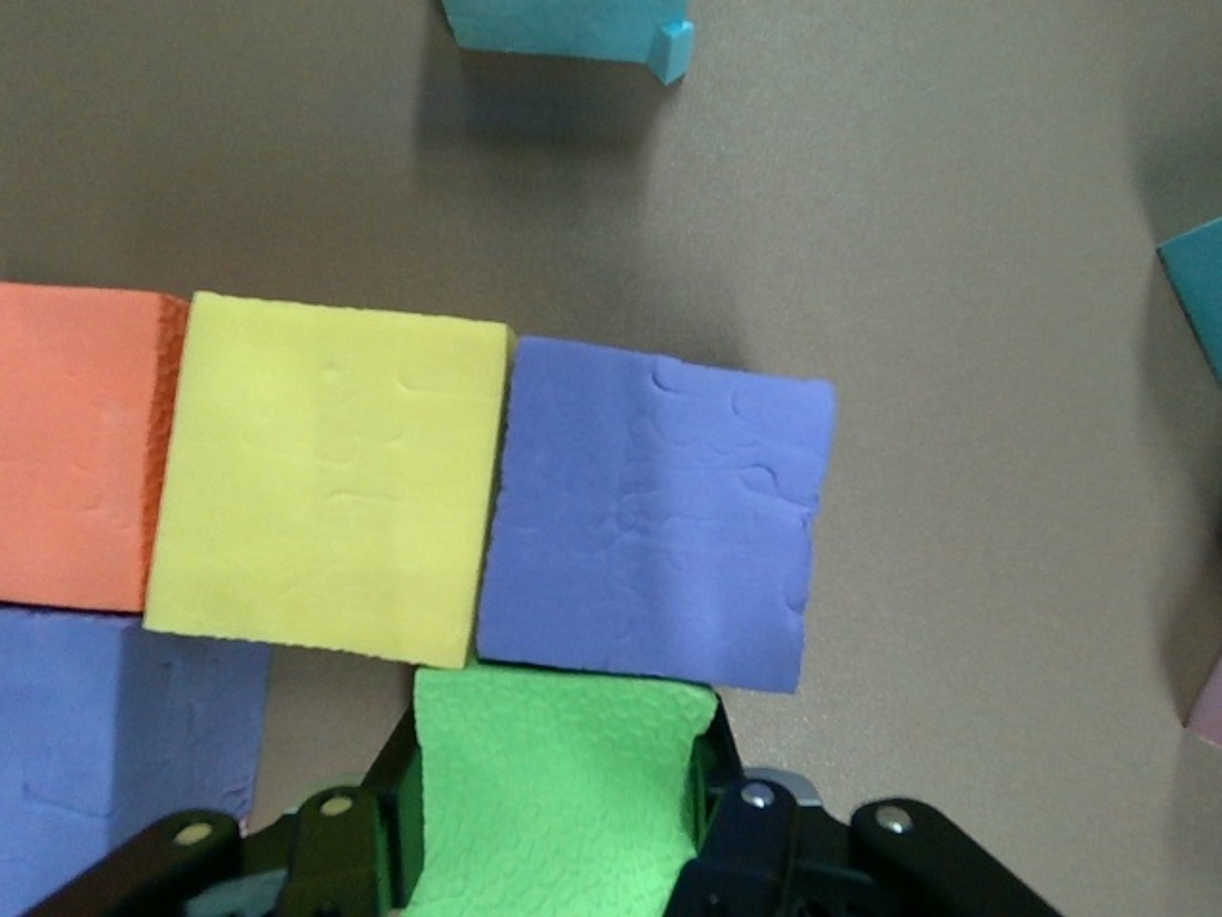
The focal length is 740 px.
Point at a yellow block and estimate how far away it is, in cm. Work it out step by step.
Location: (325, 469)
Opposite edges: (305, 647), (352, 308)
Apparent size = sqrt((352 - 305)**2 + (647 - 308)**2) = 342 px
Real size ~ 6.1 cm
Distance = focal length * real size / apparent size = 740 * 6.1 / 342 = 13.2 cm
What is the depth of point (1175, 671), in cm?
19.1
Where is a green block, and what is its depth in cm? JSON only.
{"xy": [552, 795], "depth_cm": 13.0}
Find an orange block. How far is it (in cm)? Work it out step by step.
Location: (79, 447)
Opposite edges: (75, 609), (94, 288)
Apparent size = sqrt((94 - 75)**2 + (609 - 288)**2) = 322 px
Real size ~ 5.8 cm
Distance = focal length * real size / apparent size = 740 * 5.8 / 322 = 13.3 cm
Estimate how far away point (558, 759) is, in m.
0.13
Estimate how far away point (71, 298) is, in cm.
13.3
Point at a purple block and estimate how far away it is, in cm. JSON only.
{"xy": [650, 518], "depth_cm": 13.3}
